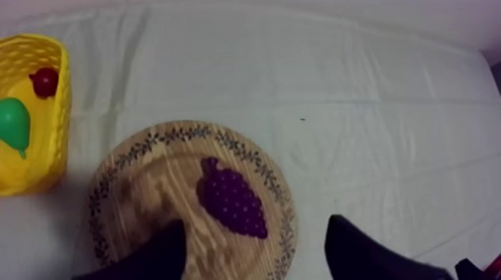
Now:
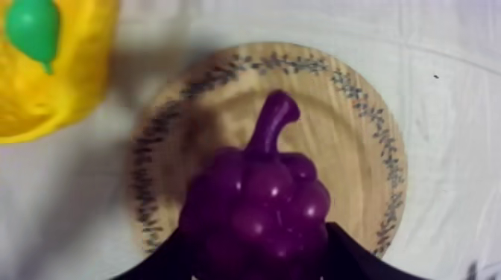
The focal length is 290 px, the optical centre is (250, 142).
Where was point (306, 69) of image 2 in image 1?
[196, 136]
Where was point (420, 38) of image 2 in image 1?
[284, 94]
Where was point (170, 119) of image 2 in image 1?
[109, 182]
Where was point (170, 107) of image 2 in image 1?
[109, 173]
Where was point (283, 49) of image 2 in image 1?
[179, 125]
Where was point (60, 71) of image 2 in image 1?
[31, 156]
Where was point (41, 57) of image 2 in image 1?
[18, 146]
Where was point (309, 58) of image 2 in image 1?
[197, 128]
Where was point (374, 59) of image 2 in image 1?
[247, 118]
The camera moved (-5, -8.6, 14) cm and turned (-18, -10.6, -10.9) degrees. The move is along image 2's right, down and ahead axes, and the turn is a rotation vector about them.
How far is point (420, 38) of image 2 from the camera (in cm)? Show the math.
Match in image 1: (284, 94)
Lens distortion: too large to triangulate
Depth by eye ≈ 34.7 cm
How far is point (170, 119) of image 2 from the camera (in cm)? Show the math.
Match in image 1: (109, 182)
Lens distortion: too large to triangulate
Depth by eye ≈ 31.9 cm
